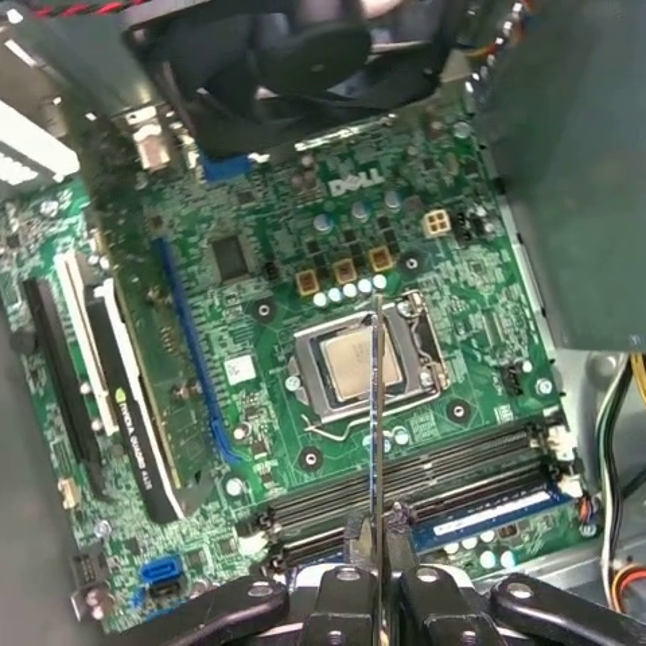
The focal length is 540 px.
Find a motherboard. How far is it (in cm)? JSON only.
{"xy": [186, 308], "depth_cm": 25.1}
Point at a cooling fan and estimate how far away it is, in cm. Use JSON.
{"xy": [257, 74], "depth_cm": 16.3}
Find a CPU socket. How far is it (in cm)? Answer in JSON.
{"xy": [329, 362], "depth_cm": 25.3}
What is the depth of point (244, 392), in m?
0.258
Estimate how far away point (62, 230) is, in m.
0.257
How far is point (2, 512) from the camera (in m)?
0.218
